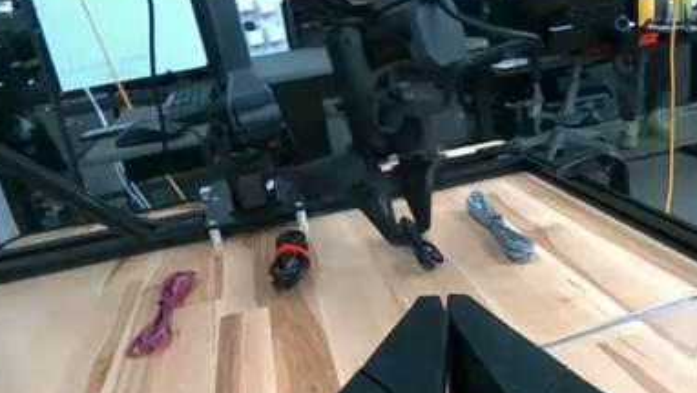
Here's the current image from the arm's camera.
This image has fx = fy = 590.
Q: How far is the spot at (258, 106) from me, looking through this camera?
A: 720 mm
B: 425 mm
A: A
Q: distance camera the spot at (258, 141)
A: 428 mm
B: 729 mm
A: B
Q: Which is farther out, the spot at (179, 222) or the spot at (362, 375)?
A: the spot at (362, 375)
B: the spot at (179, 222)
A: B
